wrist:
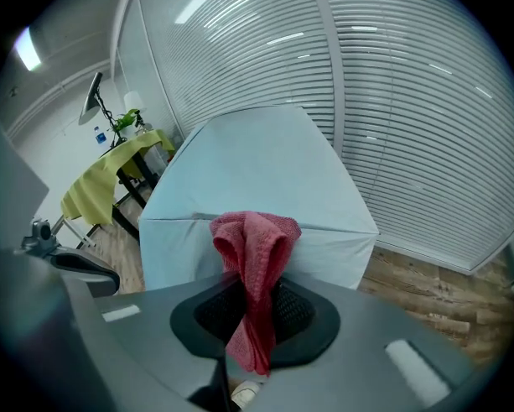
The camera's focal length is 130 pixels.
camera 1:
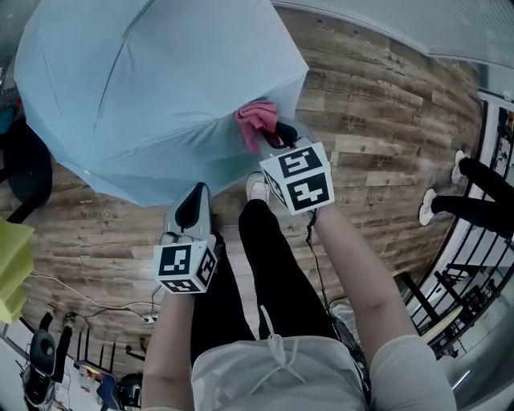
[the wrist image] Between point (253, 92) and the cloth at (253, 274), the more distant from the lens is point (253, 92).
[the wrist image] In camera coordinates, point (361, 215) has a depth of 0.137 m.
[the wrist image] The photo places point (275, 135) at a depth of 0.212 m.
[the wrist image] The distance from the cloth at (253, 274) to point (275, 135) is 0.222 m.
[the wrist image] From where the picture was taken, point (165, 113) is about 0.887 m away.
